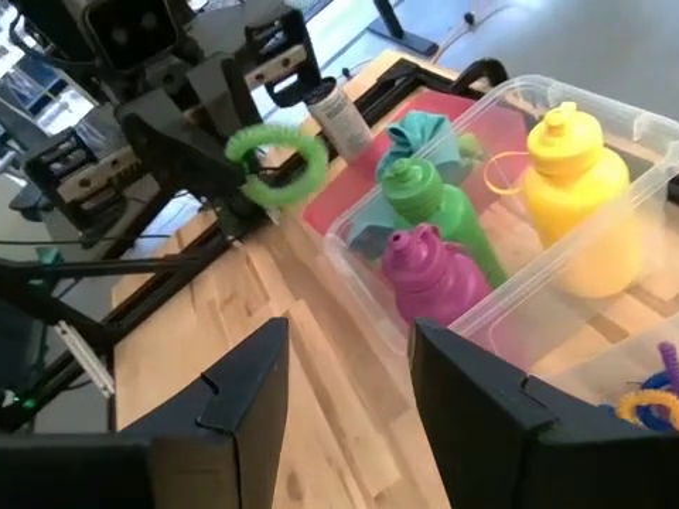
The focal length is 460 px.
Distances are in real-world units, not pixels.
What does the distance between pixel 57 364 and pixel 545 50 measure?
2211 millimetres

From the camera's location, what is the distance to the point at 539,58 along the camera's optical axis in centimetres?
207.4

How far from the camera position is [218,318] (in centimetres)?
71.6

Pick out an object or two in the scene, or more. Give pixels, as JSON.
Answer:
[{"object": "teal cloth", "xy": [419, 137]}, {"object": "dark cap", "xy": [320, 92]}]

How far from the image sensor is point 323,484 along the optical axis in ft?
1.535

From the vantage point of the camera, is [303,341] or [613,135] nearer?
[613,135]

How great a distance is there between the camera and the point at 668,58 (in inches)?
67.38

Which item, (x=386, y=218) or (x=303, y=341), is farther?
(x=303, y=341)

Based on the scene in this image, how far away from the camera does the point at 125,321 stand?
82.9cm

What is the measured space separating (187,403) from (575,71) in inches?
87.78

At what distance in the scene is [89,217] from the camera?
0.265 metres

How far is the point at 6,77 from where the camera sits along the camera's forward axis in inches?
117.23

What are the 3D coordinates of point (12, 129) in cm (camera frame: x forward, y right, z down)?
(288.4, -216.5, -82.9)

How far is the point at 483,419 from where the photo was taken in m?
0.072

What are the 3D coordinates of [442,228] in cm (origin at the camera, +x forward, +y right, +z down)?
(39.7, 8.7, -2.2)

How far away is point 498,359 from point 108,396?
2.650 ft

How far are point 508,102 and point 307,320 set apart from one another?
352 mm

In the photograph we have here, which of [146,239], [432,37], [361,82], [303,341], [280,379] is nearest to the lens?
[280,379]
